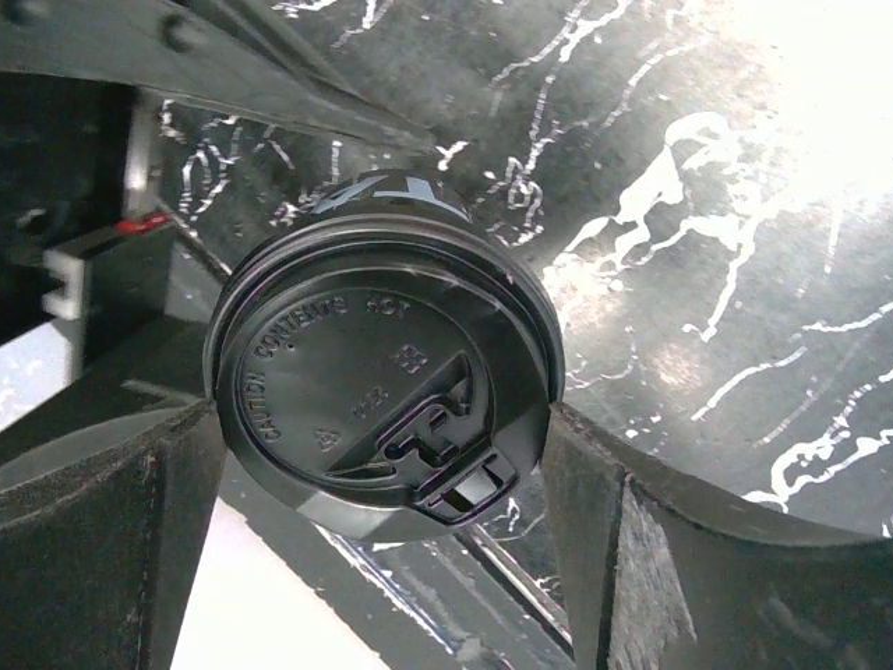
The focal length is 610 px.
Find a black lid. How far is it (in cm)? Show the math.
Location: (383, 355)
Edge pixels: (264, 246), (506, 493)
Size in pixels = √((506 - 264)² + (493 - 246)²) = 346 px
Actual size ≈ 8.1 cm
Depth = focal length × actual size / size in pixels = 610 × 8.1 / 346 = 14.3 cm
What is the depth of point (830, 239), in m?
0.23
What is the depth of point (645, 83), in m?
0.23
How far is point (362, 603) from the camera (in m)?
0.40
